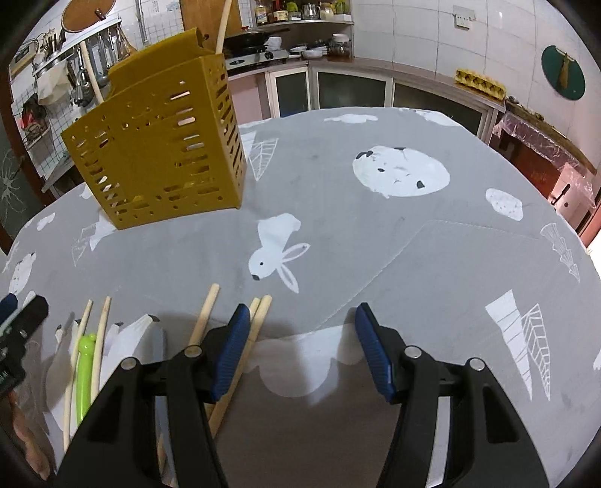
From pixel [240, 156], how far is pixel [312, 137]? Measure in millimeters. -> about 99 millimeters
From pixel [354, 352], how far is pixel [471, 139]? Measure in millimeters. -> about 389 millimeters
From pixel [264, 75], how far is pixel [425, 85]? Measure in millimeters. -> about 804 millimeters
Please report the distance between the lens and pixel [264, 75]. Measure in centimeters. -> about 96.8 centimeters
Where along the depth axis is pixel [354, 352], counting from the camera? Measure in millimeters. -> about 113 millimeters
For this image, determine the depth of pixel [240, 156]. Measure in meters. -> about 0.212 meters
